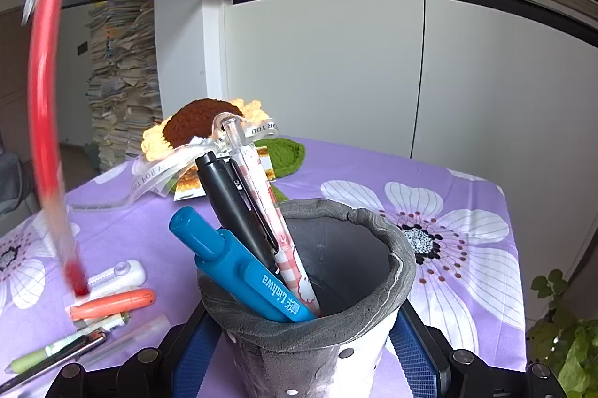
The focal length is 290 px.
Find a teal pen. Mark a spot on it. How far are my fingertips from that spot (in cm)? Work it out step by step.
Where the fingertips would meet: at (307, 302), depth: about 12.9 cm
Teal pen: at (241, 272), depth: about 6.8 cm
Ahead = object depth - fingertip depth = 6.8 - 12.9 = -6.1 cm
Right of the fingertips: about -1.6 cm
Down from the fingertips: about -2.5 cm
Distance = sqrt(ahead^2 + right^2 + down^2) = sqrt((-6.1)^2 + (-1.6)^2 + (-2.5)^2) = 6.8 cm
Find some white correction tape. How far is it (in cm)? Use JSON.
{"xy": [119, 272], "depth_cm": 19.2}
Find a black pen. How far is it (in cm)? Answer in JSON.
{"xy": [237, 207], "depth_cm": 8.3}
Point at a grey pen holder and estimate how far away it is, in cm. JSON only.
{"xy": [326, 352], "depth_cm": 7.3}
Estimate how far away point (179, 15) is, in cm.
60.1
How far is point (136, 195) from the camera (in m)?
0.296
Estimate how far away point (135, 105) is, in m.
1.010
